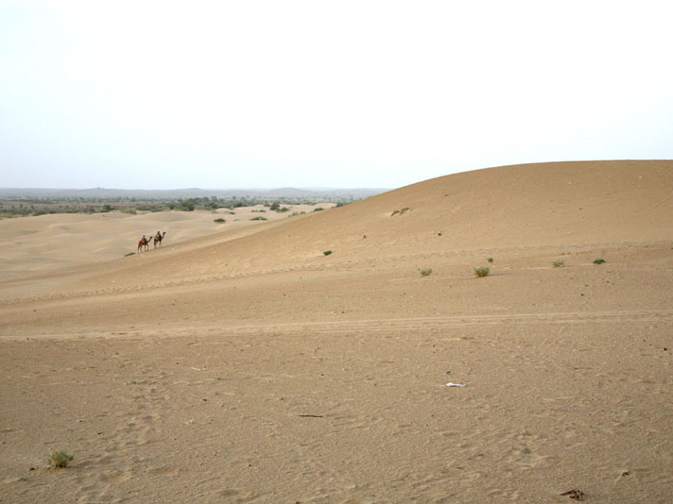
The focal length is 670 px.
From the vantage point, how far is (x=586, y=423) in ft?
22.9

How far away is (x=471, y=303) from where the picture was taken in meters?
14.5

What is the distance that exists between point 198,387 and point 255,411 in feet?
4.55

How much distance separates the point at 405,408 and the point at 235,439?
2.03 metres

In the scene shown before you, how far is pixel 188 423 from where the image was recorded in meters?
7.23

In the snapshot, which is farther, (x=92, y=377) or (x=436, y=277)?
(x=436, y=277)

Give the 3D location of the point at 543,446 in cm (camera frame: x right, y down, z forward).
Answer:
(196, 185, 636)

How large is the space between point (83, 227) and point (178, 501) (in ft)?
193

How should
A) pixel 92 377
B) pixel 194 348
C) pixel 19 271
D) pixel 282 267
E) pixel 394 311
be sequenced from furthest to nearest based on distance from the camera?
pixel 19 271 → pixel 282 267 → pixel 394 311 → pixel 194 348 → pixel 92 377

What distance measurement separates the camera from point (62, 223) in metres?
62.0

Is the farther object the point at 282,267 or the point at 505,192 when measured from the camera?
the point at 505,192

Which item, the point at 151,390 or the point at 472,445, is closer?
the point at 472,445

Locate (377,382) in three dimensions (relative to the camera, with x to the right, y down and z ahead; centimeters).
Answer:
(54, 171, 870)

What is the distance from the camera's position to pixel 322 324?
1302 cm

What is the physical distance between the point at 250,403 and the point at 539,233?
20.4 metres

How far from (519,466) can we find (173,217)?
65.2 metres

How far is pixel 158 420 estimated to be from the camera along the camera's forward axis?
24.1 feet

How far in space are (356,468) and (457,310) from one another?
8.26 metres

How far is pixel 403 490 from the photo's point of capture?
5.48 m

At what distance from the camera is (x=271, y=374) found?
9.31 metres

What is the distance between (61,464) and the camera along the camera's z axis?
5.91 m

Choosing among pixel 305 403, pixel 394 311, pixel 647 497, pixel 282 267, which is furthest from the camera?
pixel 282 267

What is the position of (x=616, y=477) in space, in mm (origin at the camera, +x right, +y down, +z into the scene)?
(2358, 1897, 5647)
